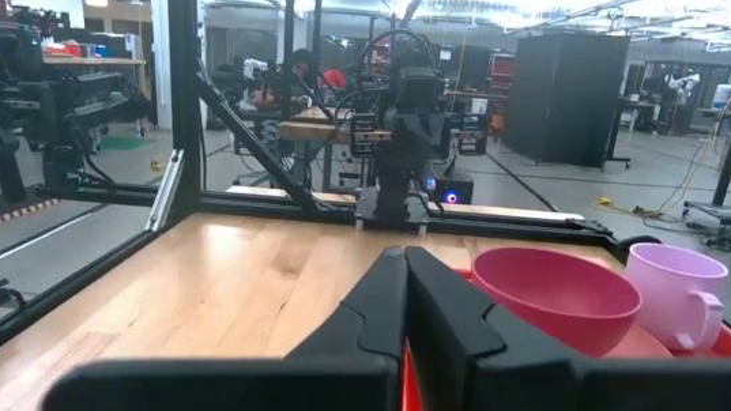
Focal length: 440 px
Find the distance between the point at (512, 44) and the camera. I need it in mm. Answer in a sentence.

Seen from the camera, the point at (512, 44) lies at a depth of 5249 millimetres.

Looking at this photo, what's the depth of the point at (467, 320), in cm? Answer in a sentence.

From the lens, the point at (467, 320) is about 7.1 centimetres away.

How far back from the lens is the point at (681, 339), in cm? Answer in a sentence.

The point at (681, 339) is at a depth of 43.1 centimetres.

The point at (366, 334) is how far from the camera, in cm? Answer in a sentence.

The point at (366, 334) is at a depth of 6.4 centimetres.

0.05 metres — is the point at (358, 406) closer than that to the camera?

yes

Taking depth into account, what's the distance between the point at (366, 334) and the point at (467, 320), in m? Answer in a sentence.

The direct distance between the point at (366, 334) and the point at (467, 320) works out to 0.017 metres.

